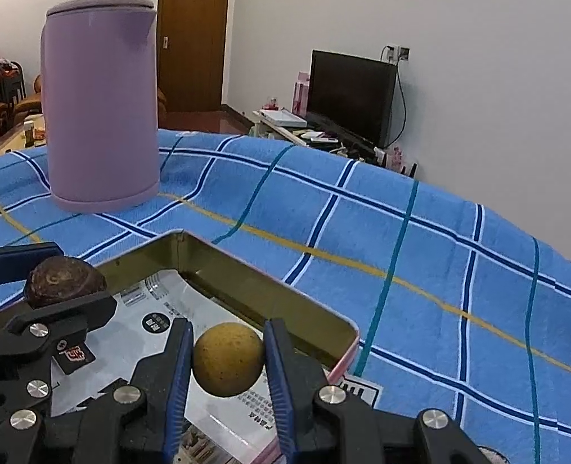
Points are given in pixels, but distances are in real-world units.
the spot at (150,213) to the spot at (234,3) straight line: 4.302 m.
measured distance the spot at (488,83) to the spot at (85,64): 1.459 m.
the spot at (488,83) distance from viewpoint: 1.166 m.
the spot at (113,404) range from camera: 0.065 m.
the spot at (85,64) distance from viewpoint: 0.255 m.
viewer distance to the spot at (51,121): 0.287 m.
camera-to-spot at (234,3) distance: 3.571 m.
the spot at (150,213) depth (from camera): 0.335 m.
